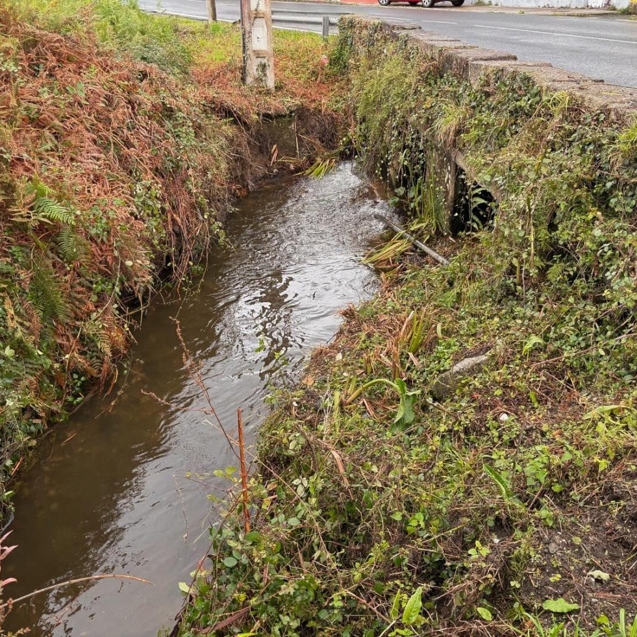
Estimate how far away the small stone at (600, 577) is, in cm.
249.8
